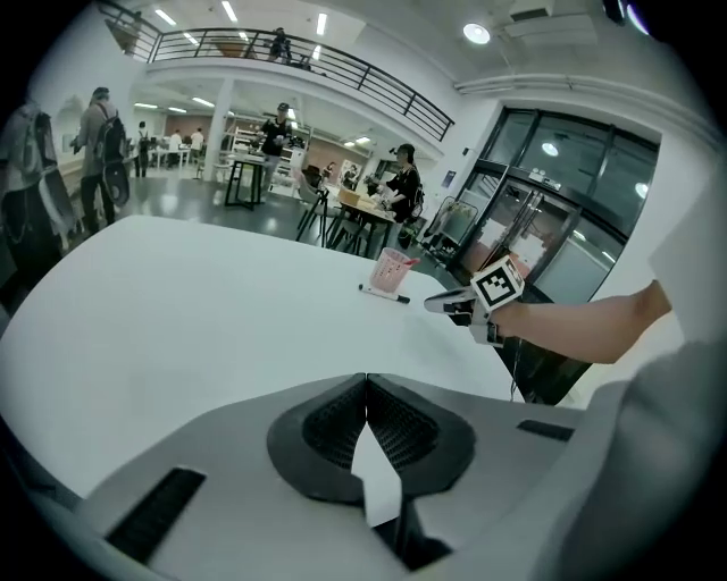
The marker @ (384, 294) sits 44.5 cm from the camera.
From where the picture was taken, the pen holder @ (391, 271) is about 42.6 cm away.
The surface at (293, 289) has a depth from the camera of 33.6 cm.
Seen from the camera, the surface at (423, 266) lies at a depth of 343.9 cm.
